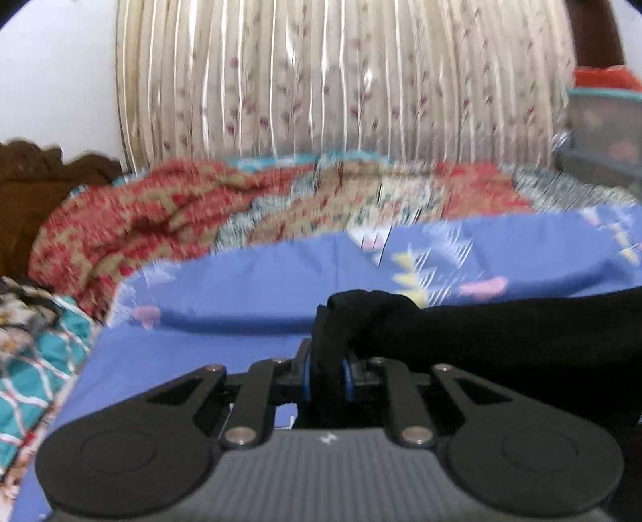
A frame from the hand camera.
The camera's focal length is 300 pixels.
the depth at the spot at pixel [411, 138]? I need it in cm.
It's 106.7 cm away.
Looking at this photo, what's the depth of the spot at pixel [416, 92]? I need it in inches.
Looks like 38.0 in.
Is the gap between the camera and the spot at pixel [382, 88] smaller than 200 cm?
yes
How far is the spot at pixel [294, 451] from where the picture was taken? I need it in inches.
Estimated at 2.1 in.
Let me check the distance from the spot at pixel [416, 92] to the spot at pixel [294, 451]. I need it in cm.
It's about 122.3 cm.
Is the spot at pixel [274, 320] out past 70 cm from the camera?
no
